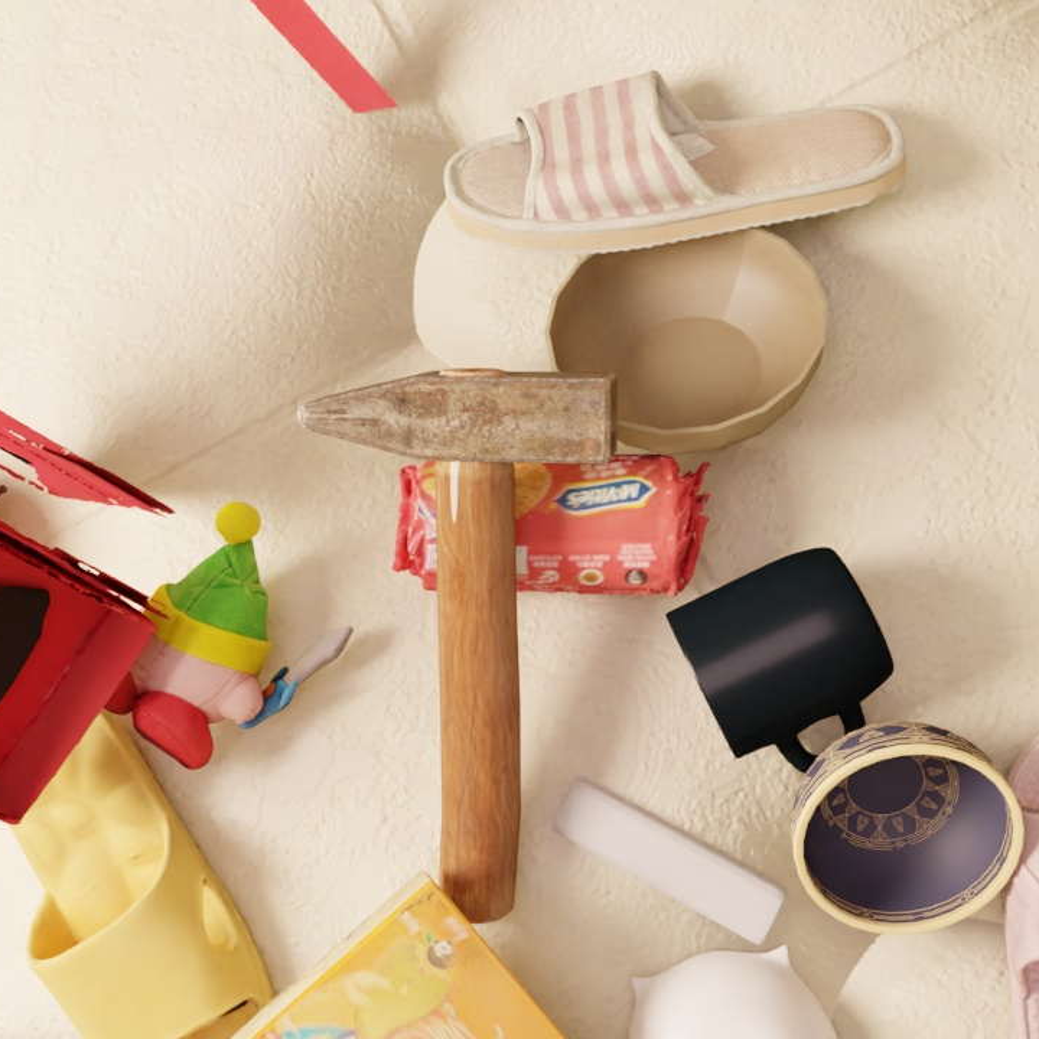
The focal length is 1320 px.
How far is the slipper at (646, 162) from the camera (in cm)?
74.8
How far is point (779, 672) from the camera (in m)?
0.657
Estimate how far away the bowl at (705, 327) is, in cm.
73.2
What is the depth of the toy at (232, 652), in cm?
74.5
